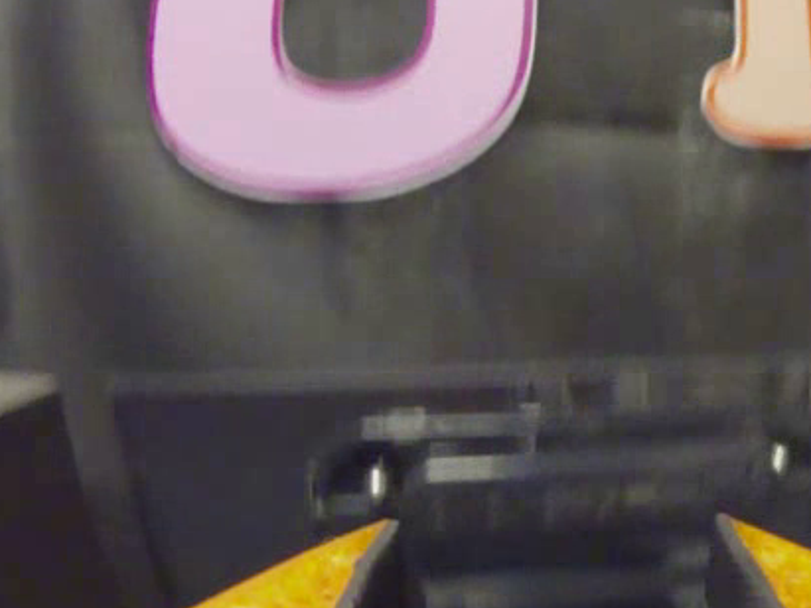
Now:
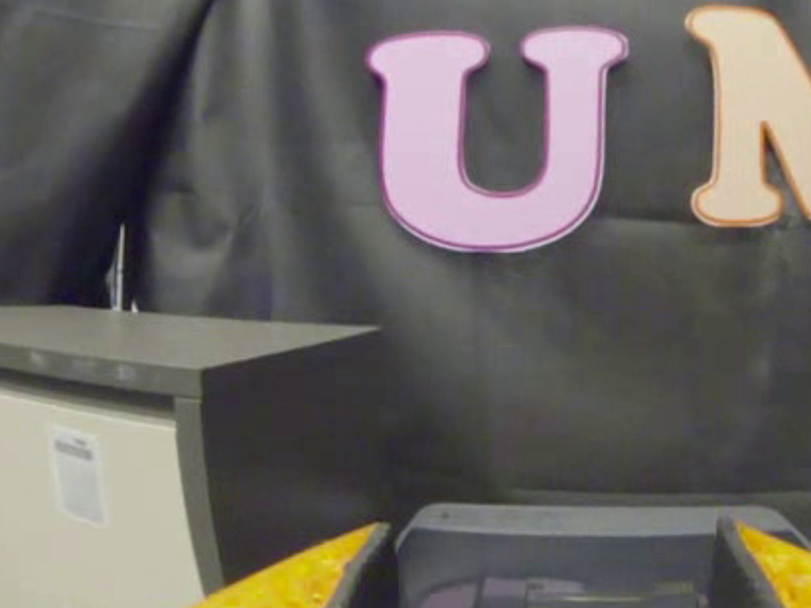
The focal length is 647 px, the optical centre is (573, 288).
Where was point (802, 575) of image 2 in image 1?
on the gripper
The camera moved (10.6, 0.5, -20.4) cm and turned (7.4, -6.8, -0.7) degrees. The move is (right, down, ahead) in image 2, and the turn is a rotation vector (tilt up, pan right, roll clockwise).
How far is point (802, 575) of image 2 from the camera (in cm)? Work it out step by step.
Match in image 1: it moves with the camera, so can't triangulate
Depth ~ 11.5 cm
